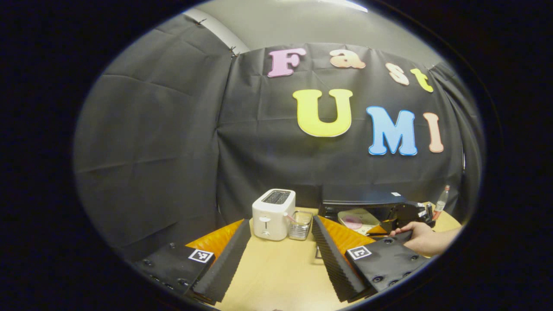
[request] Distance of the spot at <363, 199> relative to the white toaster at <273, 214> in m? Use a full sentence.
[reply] The white toaster at <273, 214> and the spot at <363, 199> sit about 0.320 m from each other.
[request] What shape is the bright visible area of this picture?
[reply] It is a rounded oval with black around it.
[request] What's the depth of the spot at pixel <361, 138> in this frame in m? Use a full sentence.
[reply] The camera is separated from the spot at pixel <361, 138> by 0.666 m.
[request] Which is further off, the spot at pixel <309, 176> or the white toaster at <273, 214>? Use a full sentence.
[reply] Comparing the spot at pixel <309, 176> with the white toaster at <273, 214>, the object at greater depth is the spot at pixel <309, 176>.
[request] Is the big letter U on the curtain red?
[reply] No, the big letter U is yellow.
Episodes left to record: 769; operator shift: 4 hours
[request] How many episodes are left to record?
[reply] 769 episodes
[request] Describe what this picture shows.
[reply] A fisheye view shows two black and orange gripper fingers over a light table with a white toaster, a person's hand at the right, and colorful letters on a dark curtain behind.
